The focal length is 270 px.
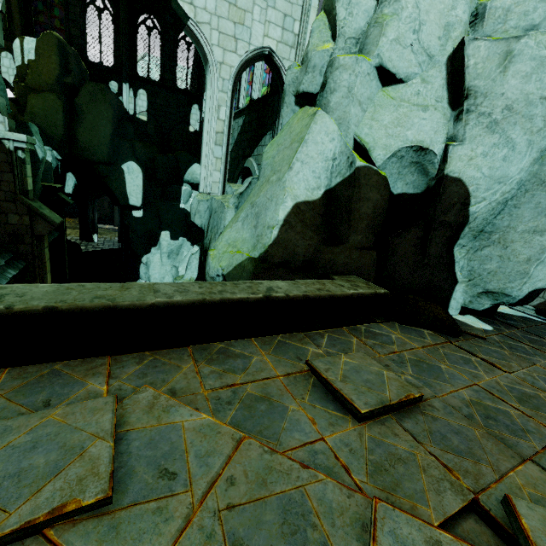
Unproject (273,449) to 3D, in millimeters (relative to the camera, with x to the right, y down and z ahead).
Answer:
(4, 1552, 2404)

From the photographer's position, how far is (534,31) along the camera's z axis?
475 centimetres

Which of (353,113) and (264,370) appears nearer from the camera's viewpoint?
(264,370)

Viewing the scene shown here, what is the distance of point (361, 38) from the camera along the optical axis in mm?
5645

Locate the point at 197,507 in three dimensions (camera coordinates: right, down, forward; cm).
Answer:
(-52, 162, 188)

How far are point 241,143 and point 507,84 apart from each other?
12031 millimetres

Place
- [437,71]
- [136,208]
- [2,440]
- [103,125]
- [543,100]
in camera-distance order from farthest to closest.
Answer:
[136,208] > [103,125] > [437,71] > [543,100] > [2,440]

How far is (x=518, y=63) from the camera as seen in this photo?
4840 mm

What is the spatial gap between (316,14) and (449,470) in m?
12.8

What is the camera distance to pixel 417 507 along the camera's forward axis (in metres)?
2.15

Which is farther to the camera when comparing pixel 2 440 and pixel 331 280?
pixel 331 280

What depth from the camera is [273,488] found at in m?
2.08

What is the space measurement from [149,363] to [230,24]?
10.6 m

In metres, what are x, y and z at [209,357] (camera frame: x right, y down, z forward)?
(-0.83, 1.11, 3.57)

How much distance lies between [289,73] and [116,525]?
7.93 metres

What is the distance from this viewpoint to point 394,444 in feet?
8.84

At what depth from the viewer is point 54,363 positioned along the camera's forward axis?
3.04 meters

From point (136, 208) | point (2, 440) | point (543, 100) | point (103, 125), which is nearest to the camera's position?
point (2, 440)

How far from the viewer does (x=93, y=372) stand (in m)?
3.01

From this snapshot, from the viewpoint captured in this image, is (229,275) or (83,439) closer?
(83,439)

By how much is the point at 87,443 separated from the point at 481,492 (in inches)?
128

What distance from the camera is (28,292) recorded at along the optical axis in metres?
3.05

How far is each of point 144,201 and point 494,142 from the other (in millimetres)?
21283
